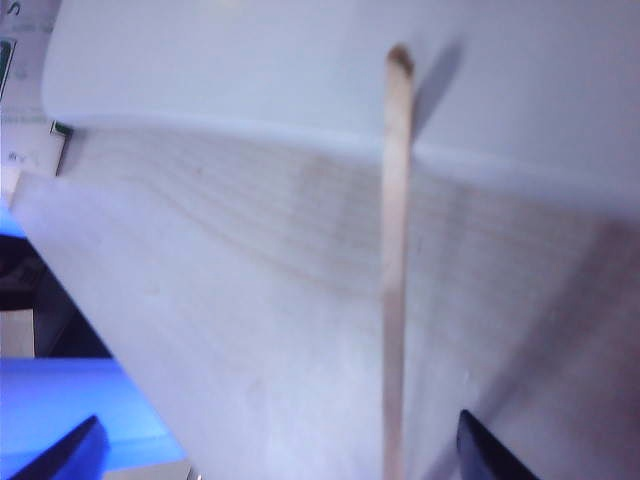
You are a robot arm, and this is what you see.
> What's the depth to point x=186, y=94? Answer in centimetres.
It's 19.8 cm away.
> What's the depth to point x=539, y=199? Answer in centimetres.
It's 14.2 cm away.
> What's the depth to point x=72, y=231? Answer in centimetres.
It's 41.0 cm away.
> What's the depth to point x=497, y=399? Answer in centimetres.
It's 13.6 cm away.
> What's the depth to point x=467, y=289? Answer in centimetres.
It's 15.1 cm away.
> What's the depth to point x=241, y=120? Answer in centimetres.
It's 16.5 cm away.
